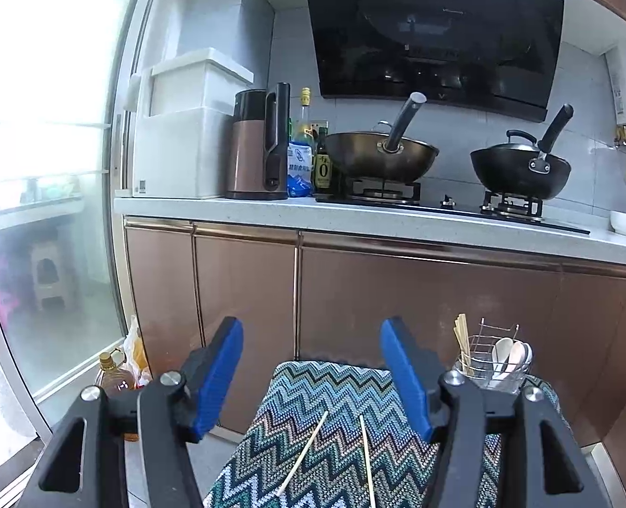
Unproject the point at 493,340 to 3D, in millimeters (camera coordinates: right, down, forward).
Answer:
(383, 187, 509)

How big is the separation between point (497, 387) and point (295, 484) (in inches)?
14.73

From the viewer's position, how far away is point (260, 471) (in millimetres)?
331

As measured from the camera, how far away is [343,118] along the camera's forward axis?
1021 mm

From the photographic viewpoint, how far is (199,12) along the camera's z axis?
0.724 m

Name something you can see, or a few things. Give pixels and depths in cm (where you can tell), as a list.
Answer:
- zigzag-patterned cloth (341, 484): 31.2 cm
- kettle (258, 150): 59.6 cm
- wire utensil holder (494, 364)
- glass sliding door (48, 192)

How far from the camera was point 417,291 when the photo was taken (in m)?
0.534

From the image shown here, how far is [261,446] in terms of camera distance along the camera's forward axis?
1.219 feet

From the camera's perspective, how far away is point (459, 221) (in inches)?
18.73

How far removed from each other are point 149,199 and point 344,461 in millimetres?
702

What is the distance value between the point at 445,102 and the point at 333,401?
3.324 ft

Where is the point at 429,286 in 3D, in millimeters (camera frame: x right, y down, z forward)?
(225, 64, 525)

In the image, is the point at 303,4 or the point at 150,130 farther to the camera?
the point at 303,4

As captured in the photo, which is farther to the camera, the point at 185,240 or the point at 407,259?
the point at 185,240

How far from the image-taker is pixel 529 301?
47.5cm

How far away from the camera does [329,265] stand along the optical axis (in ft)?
1.856

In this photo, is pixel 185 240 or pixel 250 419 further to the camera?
pixel 250 419

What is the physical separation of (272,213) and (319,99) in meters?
0.706
